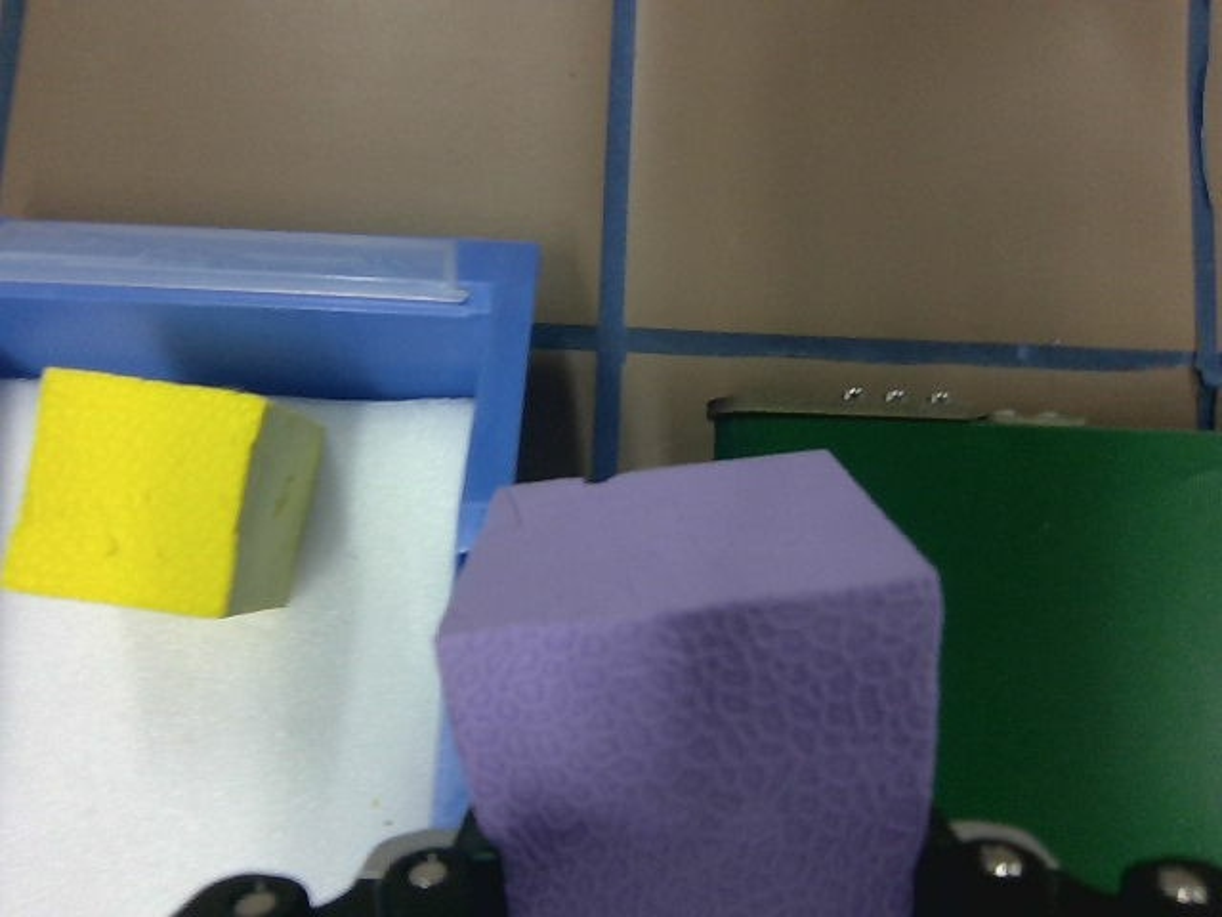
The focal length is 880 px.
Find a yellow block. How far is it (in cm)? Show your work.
Location: (167, 488)
Edges: (149, 607), (180, 384)
Size in pixels = sqrt((180 - 149)**2 + (607 - 384)**2) = 225 px
True size ~ 5.9 cm
Depth = focal length * true size / size in pixels = 880 * 5.9 / 225 = 23.1 cm
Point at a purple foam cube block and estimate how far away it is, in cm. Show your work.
Location: (690, 654)
Edges: (443, 684), (936, 684)
Size in pixels = 936 - 443 = 493 px
True size ~ 6.1 cm
Depth = focal length * true size / size in pixels = 880 * 6.1 / 493 = 10.9 cm
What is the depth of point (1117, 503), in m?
0.272
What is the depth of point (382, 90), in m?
0.346
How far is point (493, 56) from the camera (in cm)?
35.0
